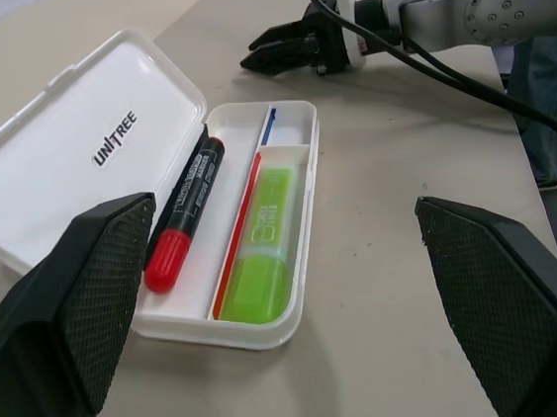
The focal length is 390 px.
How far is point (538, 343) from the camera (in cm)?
5.9
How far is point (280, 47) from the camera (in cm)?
36.0
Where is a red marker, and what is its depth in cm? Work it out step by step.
Location: (186, 213)
Edge pixels: (172, 209), (198, 220)
Span in the image = sqrt((198 - 172)^2 + (220 - 209)^2) = 28 px
Actual span: about 1.6 cm
Depth = focal length * actual span / span in the image = 390 * 1.6 / 28 = 22.3 cm
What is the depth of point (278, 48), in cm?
36.1
